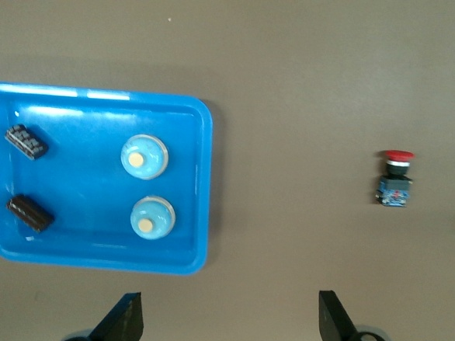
- Say the move that gets the fingers lined up with the tray at (80, 182).
A: 248 mm to the left; 34 mm up
B: 248 mm to the right; 34 mm down
C: 248 mm to the right; 34 mm up
D: 248 mm to the left; 34 mm down
- A
- How far should the end effector advance along its axis to be level with the tray at (80, 182)?
A: 304 mm
B: 138 mm
C: 63 mm
- A
